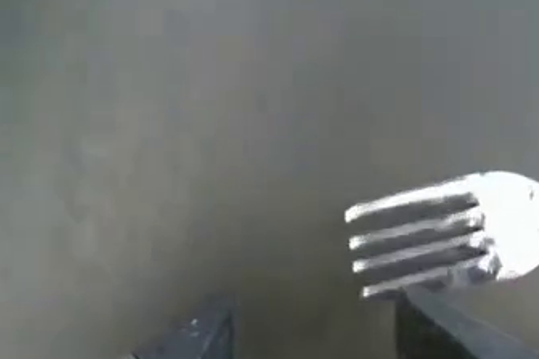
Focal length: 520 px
**Is the gripper more to the left than the fork @ (486, 222) is?**
yes

**How far does the hand need to go straight ahead to be even with the fork @ (486, 222)?**
roughly 3.1cm

**Robot, how far up or down in your own frame do you need to shift to line up with the fork @ (486, 222)?**
up by 1.0cm

